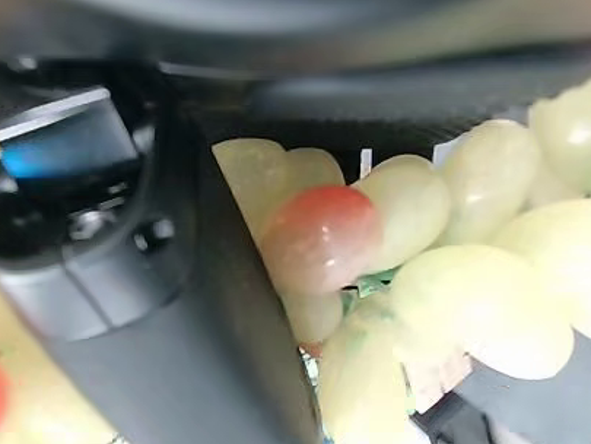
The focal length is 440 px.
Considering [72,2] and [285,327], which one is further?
[285,327]

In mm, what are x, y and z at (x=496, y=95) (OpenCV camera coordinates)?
(29, -18, 70)

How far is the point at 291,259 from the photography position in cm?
8.6

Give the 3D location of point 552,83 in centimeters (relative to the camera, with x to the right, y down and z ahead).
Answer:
(3.7, -1.9, 7.0)

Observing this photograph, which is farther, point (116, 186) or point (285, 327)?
point (285, 327)

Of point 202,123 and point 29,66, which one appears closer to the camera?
point 29,66

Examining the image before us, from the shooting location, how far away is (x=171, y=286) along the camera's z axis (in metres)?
0.06

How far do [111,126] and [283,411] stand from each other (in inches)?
2.23

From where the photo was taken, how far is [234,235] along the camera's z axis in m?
0.07

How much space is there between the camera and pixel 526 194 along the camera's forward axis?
10.4 cm

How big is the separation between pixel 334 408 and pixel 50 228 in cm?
6.5

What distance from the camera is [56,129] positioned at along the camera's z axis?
56mm

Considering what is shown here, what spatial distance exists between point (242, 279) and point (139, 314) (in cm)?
1.8

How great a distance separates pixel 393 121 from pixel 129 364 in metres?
0.07

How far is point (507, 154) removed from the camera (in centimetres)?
10.4

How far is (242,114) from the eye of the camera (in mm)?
74

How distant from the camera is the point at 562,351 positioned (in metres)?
0.10

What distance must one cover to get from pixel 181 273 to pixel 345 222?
0.122 ft

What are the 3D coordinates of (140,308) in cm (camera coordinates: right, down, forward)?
(-2.1, 1.2, 5.8)

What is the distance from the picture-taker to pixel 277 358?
7.8 cm

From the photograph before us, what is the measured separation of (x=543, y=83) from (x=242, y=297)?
0.178 feet
